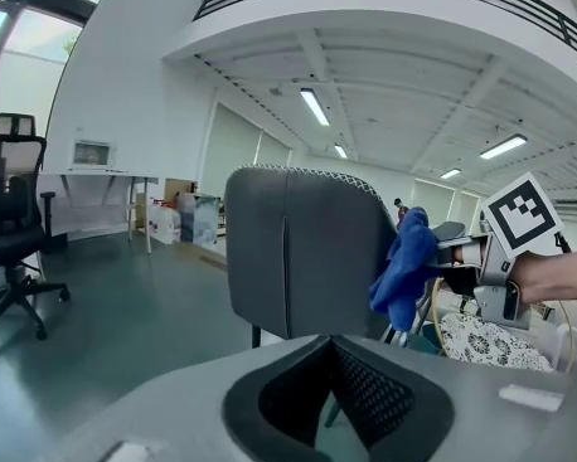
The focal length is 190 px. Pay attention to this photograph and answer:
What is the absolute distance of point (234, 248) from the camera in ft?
1.307

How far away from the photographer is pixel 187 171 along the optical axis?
3.028 metres

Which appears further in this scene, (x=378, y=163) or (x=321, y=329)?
(x=378, y=163)

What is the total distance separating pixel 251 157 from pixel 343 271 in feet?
15.228

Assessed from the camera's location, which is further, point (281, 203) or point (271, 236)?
point (271, 236)

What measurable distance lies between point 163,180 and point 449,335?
3.466 meters

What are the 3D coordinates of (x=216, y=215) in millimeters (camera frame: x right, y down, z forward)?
(-1191, -252, 3121)

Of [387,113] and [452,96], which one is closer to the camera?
[452,96]

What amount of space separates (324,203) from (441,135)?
12.388ft

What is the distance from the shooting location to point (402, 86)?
6.210ft

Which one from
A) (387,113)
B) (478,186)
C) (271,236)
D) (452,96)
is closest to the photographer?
(271,236)

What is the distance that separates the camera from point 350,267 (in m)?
0.272

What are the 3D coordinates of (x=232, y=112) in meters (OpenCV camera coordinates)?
(-1.177, -2.342, 3.514)

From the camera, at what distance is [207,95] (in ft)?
9.207

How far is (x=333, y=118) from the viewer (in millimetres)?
3630

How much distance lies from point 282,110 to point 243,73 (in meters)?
1.384

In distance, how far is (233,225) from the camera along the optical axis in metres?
0.379

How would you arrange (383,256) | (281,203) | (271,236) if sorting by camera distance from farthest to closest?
(271,236) → (281,203) → (383,256)

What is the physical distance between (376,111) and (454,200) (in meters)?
3.483

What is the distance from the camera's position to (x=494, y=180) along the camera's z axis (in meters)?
3.123

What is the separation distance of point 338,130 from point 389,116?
1.554 metres

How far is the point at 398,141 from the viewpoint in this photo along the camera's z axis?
367.9 cm

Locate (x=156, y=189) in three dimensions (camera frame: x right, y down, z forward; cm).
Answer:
(-196.7, -62.3, 263.4)
